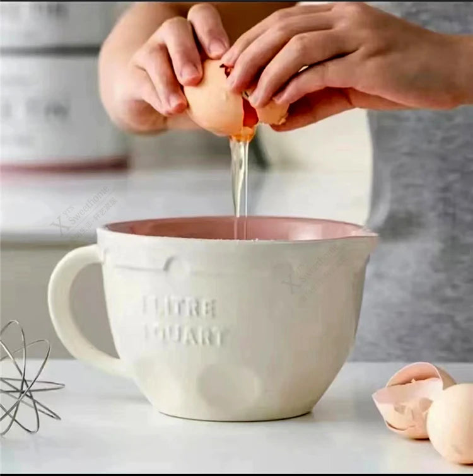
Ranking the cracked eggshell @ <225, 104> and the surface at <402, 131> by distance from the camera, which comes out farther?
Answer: The surface at <402, 131>.
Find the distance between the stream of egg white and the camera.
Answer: ~89.7 cm.
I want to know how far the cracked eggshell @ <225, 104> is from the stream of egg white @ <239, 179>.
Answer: ~8.4 cm.
